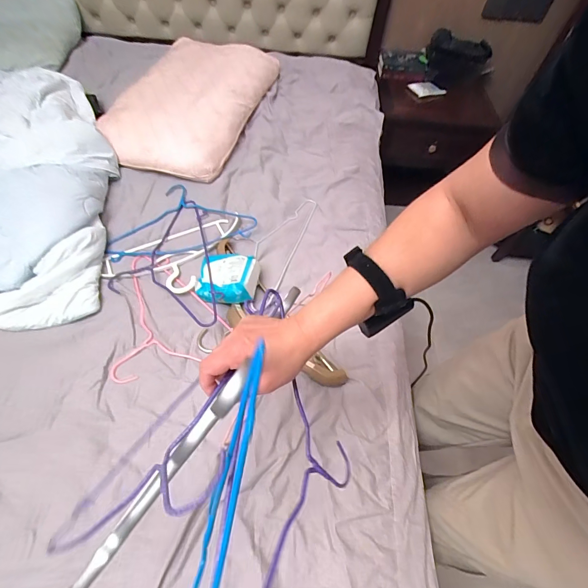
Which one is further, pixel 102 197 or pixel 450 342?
pixel 450 342

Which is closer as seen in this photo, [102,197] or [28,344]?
[28,344]

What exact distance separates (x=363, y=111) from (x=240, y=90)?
411mm

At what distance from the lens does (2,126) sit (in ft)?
2.953

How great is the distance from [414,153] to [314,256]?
89.5 centimetres

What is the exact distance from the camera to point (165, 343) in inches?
27.56

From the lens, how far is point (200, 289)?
29.83 inches

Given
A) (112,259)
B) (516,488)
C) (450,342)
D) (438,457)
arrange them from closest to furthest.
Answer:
1. (516,488)
2. (112,259)
3. (438,457)
4. (450,342)

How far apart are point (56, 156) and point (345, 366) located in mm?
877

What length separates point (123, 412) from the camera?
0.614m

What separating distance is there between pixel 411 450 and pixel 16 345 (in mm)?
794

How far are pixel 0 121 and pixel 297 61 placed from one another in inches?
40.17

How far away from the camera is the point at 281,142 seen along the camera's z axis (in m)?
1.064

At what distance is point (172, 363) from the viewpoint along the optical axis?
68.0 centimetres

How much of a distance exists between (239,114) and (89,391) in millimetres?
880

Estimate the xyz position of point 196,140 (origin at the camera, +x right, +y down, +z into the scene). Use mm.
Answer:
(-266, -417, 930)

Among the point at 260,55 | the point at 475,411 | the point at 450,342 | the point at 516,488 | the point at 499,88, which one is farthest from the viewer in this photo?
the point at 499,88

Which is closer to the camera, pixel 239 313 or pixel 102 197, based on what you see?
pixel 239 313

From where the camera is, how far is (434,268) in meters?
0.358

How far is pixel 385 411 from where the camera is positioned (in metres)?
0.664

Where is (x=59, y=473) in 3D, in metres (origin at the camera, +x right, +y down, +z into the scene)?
(-0.383, 0.294, 0.558)

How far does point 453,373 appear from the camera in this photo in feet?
1.985

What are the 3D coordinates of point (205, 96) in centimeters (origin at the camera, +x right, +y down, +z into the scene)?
(-27.0, -60.0, 103.3)
